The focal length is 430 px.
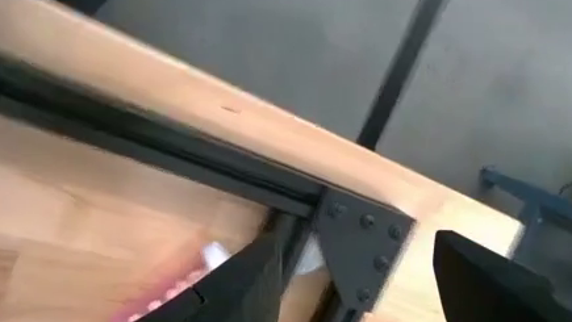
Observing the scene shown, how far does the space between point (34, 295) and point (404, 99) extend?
1.119 metres

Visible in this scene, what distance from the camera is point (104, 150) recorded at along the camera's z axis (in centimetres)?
17.9

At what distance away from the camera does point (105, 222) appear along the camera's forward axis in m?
0.205

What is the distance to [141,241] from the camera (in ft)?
0.698

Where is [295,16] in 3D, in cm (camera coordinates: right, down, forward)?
(2.5, -35.0, 104.3)

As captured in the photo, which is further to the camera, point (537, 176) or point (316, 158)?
point (537, 176)

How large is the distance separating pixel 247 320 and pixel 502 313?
0.145 ft

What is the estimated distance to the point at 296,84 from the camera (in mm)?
1085

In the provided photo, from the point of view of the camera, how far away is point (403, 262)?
0.886ft

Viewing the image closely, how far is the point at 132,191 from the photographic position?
0.672 feet

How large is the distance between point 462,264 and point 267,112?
0.145 meters

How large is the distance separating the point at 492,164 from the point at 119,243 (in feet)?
4.580

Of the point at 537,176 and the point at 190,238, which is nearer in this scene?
the point at 190,238

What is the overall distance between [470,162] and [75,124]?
1.349 meters

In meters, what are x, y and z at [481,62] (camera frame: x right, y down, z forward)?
(0.599, -0.301, 1.259)

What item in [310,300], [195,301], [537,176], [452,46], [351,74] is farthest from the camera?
[537,176]

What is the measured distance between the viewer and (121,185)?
0.203 metres

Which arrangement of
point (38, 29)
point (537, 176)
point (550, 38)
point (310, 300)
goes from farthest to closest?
point (537, 176) → point (550, 38) → point (310, 300) → point (38, 29)

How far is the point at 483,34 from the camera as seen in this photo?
123.7 centimetres

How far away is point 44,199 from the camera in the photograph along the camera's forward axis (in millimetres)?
194

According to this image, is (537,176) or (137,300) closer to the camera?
(137,300)

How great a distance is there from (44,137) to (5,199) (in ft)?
0.102

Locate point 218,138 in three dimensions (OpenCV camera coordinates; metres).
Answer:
(-0.031, -0.010, 0.204)
